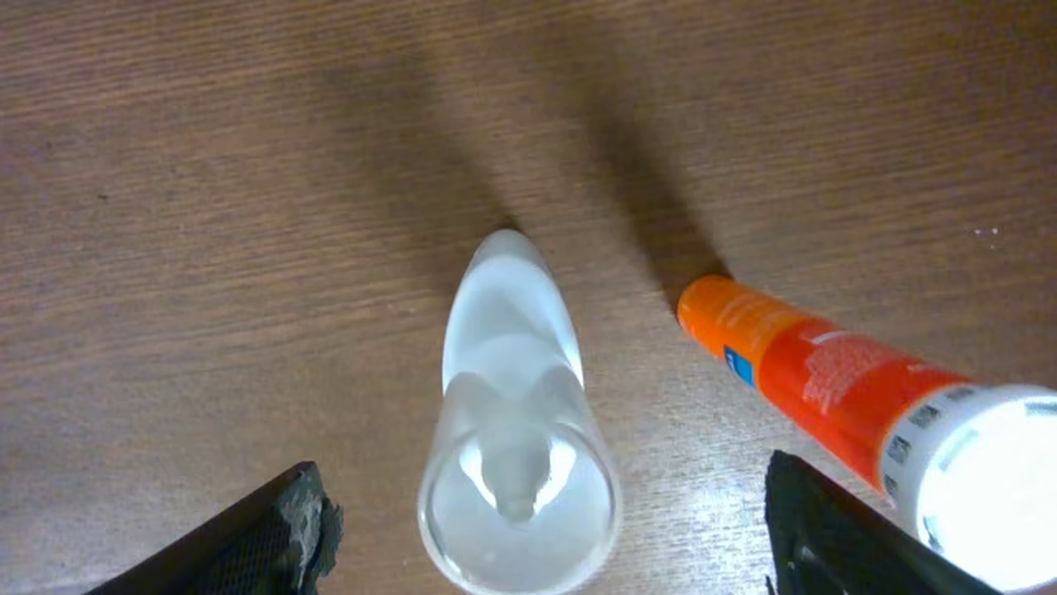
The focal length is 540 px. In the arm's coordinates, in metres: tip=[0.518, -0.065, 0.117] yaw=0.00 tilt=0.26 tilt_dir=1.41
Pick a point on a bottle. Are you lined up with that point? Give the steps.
Bottle: at (519, 496)
Spot straight below the gripper: (522, 492)
Gap right in the picture ≈ -0.001 m
Gap up in the picture ≈ 0.007 m
Picture right, in the arm's axes = (cos(yaw), sin(yaw)) = (cos(0.00), sin(0.00)) = (1.000, 0.000)
Picture up, in the arm's axes = (-sin(yaw), cos(yaw)) = (0.000, 1.000)
Move = gap right × picture right + gap up × picture up = -0.001 × (1.000, 0.000) + 0.007 × (0.000, 1.000) = (-0.001, 0.007) m
New position = tip + move = (0.518, -0.065) + (-0.001, 0.007) = (0.517, -0.058) m
Length of the move = √((-0.001)² + 0.007²) = 0.007 m
Lined up (within 0.02 m)? 0.007 < 0.02, so yes
